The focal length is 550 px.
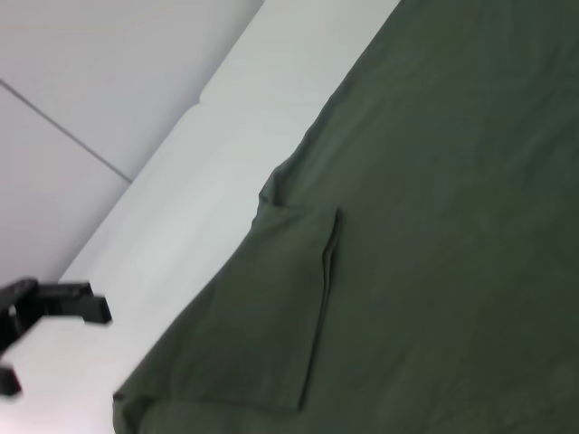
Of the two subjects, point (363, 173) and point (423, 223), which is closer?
point (423, 223)

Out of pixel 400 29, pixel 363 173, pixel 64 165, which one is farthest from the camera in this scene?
pixel 64 165

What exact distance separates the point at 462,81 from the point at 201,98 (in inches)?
17.70

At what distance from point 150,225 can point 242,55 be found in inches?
11.88

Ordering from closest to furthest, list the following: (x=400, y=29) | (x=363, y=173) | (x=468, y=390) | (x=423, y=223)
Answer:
(x=468, y=390), (x=423, y=223), (x=363, y=173), (x=400, y=29)

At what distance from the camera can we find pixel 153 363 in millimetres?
511

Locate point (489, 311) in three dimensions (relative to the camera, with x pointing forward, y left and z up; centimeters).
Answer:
(34.7, -12.3, -5.8)

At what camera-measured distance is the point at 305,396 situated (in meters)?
0.40

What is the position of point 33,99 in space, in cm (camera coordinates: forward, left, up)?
(72.2, 33.9, 15.6)

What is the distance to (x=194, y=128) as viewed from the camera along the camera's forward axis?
0.78 m

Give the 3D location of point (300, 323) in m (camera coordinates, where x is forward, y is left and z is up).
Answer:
(0.438, -0.005, -0.083)

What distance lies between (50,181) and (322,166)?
0.42 metres

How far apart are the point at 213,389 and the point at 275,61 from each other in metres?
0.46

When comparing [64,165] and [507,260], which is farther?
[64,165]

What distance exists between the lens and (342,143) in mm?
544

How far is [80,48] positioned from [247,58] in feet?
0.75

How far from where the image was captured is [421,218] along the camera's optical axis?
0.42 metres

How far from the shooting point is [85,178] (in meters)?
0.78

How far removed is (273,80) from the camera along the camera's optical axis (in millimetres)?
715

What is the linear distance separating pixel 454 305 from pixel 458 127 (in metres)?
0.17

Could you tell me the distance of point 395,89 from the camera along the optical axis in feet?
1.77

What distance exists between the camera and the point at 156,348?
1.700 feet

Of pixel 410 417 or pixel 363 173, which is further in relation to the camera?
pixel 363 173
